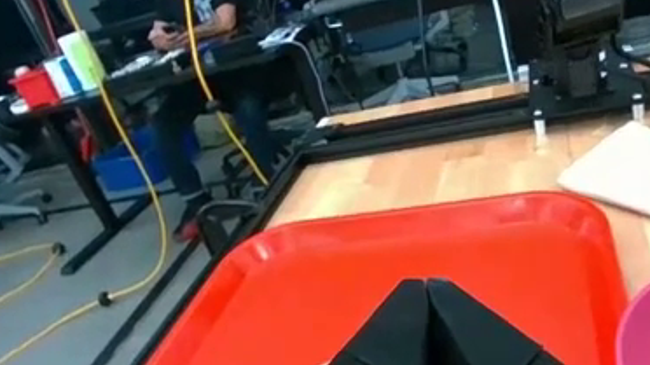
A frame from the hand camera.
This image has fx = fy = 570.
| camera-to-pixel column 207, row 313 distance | 1.6 feet. |
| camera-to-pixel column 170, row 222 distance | 9.2 feet. |
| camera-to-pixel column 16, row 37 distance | 12.6 feet. |
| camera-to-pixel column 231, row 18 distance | 7.3 feet. |
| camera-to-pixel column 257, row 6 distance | 8.0 feet. |
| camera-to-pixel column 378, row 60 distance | 9.6 feet. |
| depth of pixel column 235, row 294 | 1.8 feet. |
